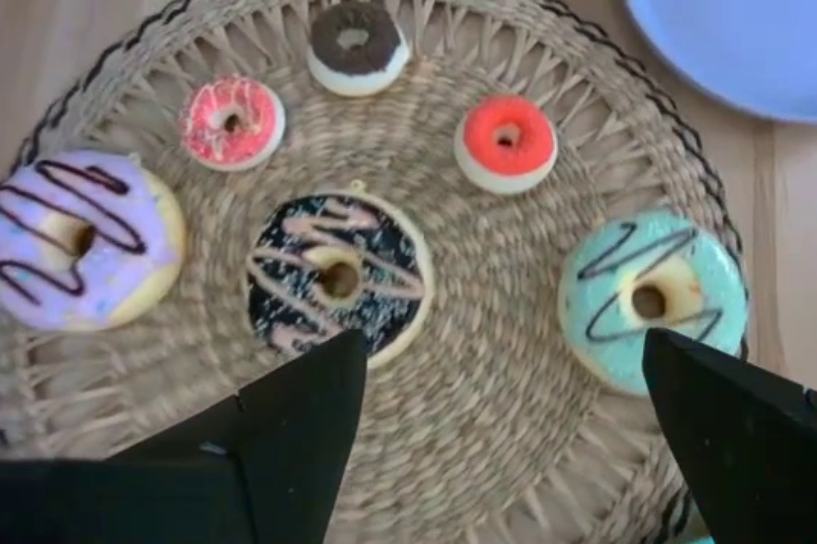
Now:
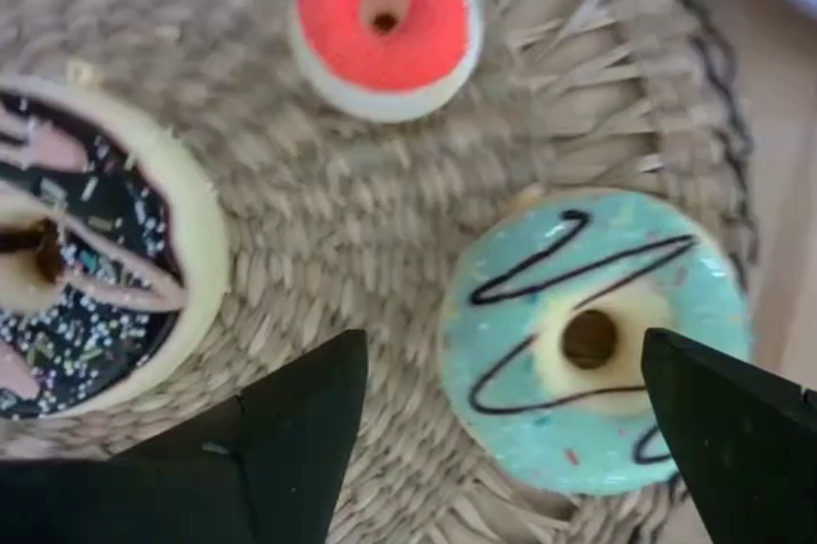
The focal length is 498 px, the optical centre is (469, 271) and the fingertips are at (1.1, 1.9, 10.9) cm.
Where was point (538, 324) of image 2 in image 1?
[619, 285]
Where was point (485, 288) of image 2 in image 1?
[585, 269]
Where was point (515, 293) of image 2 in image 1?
[603, 270]
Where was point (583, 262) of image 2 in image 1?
[637, 249]
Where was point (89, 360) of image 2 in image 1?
[379, 328]
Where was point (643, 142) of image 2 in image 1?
[657, 191]
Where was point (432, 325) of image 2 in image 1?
[549, 310]
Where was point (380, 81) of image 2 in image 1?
[508, 171]
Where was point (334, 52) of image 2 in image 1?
[483, 158]
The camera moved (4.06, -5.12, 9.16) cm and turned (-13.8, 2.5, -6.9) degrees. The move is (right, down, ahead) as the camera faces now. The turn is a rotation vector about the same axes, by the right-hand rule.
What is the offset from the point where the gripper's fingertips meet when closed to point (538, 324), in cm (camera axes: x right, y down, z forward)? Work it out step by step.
In image 1: (619, 285)
Lens distortion: small
Without the rotation = (619, 285) rotated by (13.8, -2.5, 6.9) degrees = (603, 181)
Parallax in y = 181 - 324 = -143 px
Pixels from centre = 181 - 271 = -90 px
Depth = (focal length × move down - pixels from centre × move ahead) / parallax = (498 × (-5.12) - (-90) × 9.16) / (-143) = (-2549.76 - (-824.4)) / (-143) = -1725.36 / (-143) = 12.1 cm
Right of the camera = (x - centre x) × depth / focal length = (538 - 469) × 12.1 / 498 = 1.7 cm
Down from the camera = (y - centre y) × depth / focal length = (324 - 271) × 12.1 / 498 = 1.3 cm
From the fingertips = (right, down, depth) - fingertips = (1.7, 1.3, 12.1) - (1.1, 1.9, 10.9) = (0.6, -0.6, 1.2) cm
Between the fingers? maybe
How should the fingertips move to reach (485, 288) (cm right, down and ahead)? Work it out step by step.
In image 1: (585, 269)
Lens distortion: small
Without the rotation = (585, 269) rotated by (13.8, -2.5, 6.9) degrees = (572, 161)
Parallax in y = 161 - 288 = -127 px
Pixels from centre = 161 - 271 = -110 px
Depth = (focal length × move down - pixels from centre × move ahead) / parallax = (498 × (-5.12) - (-110) × 9.16) / (-127) = (-2549.76 - (-1007.6)) / (-127) = -1542.16 / (-127) = 12.1 cm
Right of the camera = (x - centre x) × depth / focal length = (485 - 469) × 12.1 / 498 = 0.4 cm
Down from the camera = (y - centre y) × depth / focal length = (288 - 271) × 12.1 / 498 = 0.4 cm
From the fingertips = (right, down, depth) - fingertips = (0.4, 0.4, 12.1) - (1.1, 1.9, 10.9) = (-0.7, -1.5, 1.2) cm
Between the fingers? no
